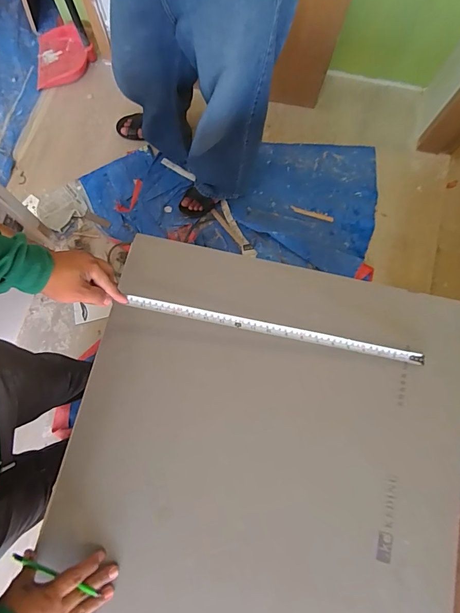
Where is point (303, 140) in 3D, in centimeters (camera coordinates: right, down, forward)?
(26.6, -65.0, 144.0)

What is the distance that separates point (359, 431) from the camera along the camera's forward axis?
2.182 ft

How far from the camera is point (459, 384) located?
648 millimetres

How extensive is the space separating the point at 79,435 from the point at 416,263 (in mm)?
1205

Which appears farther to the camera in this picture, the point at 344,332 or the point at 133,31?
the point at 133,31

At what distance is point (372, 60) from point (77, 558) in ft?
5.769

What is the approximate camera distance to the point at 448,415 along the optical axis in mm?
637

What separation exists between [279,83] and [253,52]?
753 millimetres

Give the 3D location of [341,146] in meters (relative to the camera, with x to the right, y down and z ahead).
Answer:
(0.410, -0.622, 1.448)

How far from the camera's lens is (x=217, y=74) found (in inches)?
28.09

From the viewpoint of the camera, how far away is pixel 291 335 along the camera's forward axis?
617mm

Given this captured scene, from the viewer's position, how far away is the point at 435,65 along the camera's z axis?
54.85 inches

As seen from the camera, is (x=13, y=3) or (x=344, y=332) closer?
(x=344, y=332)

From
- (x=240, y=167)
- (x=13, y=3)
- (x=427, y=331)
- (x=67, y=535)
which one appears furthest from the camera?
(x=13, y=3)

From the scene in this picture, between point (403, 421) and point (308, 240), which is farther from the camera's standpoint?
point (308, 240)

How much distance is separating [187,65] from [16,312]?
38.46 inches

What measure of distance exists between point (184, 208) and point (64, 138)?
1.950 feet

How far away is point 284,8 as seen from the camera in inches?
25.00

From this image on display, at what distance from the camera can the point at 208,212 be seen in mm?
1353

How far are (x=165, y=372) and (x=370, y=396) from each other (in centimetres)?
34.5

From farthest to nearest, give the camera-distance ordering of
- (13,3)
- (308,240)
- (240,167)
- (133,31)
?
(13,3)
(308,240)
(240,167)
(133,31)

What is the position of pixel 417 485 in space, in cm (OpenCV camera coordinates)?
(27.2, 26.2, 62.3)

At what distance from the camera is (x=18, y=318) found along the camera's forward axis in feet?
4.134
